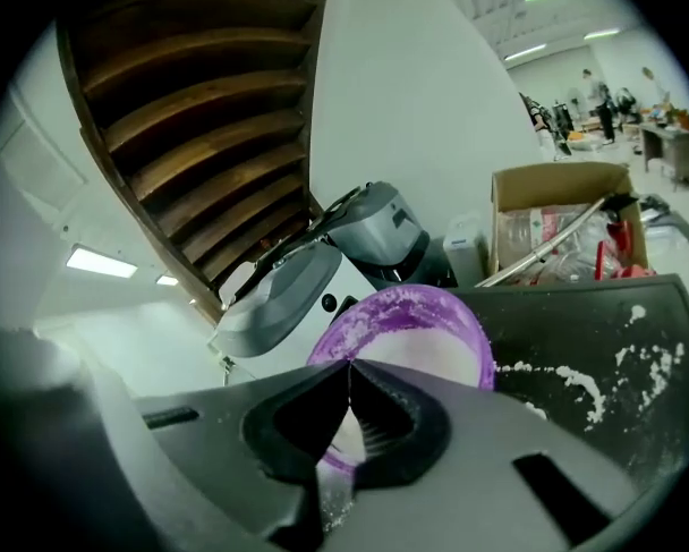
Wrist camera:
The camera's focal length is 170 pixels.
Quick one: depth of the tub at pixel 425,332? In mm, please. Number only.

190

Out of point 245,311 and point 406,303, which one is the farther away?

point 245,311

Distance of point 311,147 from the lens? In mm, please. Number only.

1191

